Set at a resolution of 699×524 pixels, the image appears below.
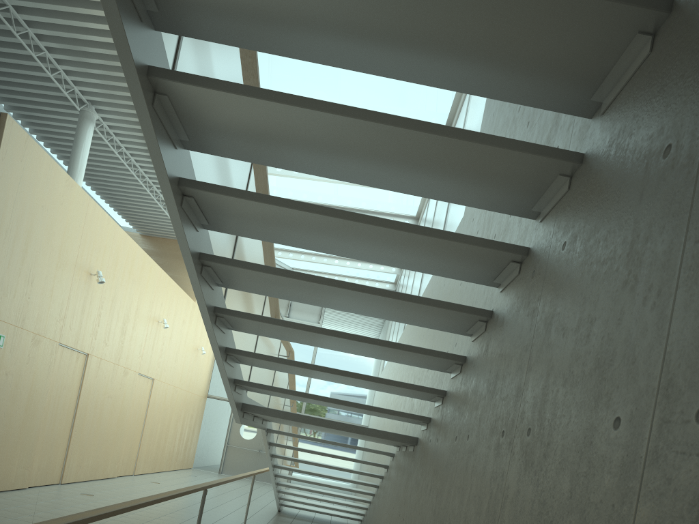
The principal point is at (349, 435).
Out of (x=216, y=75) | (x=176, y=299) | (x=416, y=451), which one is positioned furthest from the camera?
(x=176, y=299)

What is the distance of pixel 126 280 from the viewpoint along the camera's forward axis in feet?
31.9

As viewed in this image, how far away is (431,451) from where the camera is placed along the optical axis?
13.2 feet

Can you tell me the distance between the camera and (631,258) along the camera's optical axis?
1.45 meters

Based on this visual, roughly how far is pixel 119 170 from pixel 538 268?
32.5 feet

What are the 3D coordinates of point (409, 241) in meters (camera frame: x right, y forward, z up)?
(0.27, 2.56, 0.85)

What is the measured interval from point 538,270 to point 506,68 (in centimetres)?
72

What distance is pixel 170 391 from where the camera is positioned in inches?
519

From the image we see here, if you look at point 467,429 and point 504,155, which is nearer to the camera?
point 504,155

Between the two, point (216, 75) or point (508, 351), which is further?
point (216, 75)

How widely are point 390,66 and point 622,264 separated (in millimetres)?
1053

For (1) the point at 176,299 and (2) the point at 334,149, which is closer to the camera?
(2) the point at 334,149

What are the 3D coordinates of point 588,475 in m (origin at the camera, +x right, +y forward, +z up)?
(0.60, 1.44, -0.10)

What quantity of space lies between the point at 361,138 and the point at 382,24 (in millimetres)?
394

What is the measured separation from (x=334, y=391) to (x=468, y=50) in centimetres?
1499

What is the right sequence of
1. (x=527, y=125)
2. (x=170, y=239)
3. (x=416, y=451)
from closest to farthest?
(x=527, y=125) < (x=416, y=451) < (x=170, y=239)

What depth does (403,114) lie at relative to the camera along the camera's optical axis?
8.07m

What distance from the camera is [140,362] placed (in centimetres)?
1103

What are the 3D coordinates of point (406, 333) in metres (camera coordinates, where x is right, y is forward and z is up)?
(0.85, 8.69, 1.52)

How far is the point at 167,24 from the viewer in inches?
75.7

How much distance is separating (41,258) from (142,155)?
10.8ft

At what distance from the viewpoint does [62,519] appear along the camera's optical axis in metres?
2.33

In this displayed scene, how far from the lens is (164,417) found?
13.1 metres
